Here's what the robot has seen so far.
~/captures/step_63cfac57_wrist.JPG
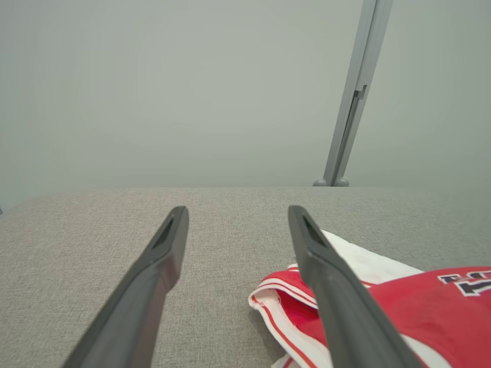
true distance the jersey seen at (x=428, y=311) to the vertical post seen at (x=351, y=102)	61 cm
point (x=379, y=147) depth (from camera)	73 cm
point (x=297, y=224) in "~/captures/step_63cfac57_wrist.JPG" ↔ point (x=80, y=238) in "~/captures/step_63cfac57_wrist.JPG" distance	29 cm
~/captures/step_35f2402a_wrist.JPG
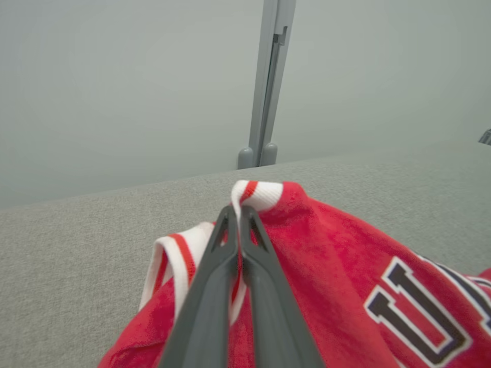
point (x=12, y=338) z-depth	14 cm
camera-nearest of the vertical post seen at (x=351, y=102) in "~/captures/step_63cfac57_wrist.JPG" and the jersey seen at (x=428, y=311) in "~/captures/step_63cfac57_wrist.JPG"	the jersey
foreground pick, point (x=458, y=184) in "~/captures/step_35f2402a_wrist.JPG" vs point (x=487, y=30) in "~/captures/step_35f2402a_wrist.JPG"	point (x=458, y=184) in "~/captures/step_35f2402a_wrist.JPG"
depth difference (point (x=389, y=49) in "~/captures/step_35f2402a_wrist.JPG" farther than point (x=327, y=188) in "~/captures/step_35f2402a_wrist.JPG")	33 cm
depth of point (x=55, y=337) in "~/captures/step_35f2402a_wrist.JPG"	15 cm
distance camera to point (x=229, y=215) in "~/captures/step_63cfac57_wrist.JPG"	33 cm
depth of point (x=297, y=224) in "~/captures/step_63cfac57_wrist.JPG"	9 cm
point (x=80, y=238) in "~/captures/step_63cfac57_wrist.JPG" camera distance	28 cm
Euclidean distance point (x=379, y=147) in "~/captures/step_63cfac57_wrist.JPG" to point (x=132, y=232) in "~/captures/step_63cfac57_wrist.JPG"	70 cm
